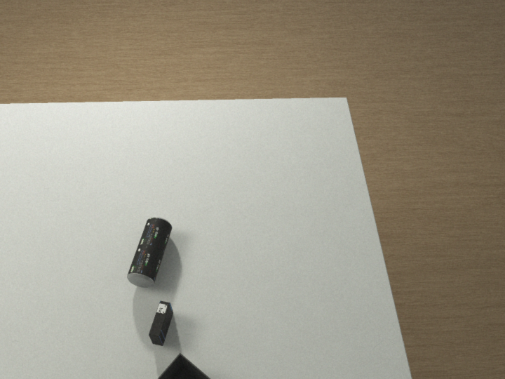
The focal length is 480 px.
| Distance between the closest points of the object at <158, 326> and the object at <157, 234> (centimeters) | 5cm |
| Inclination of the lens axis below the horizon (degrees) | 54° |
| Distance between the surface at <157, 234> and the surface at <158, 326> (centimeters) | 19cm |
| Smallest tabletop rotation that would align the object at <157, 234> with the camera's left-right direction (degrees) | 80° |
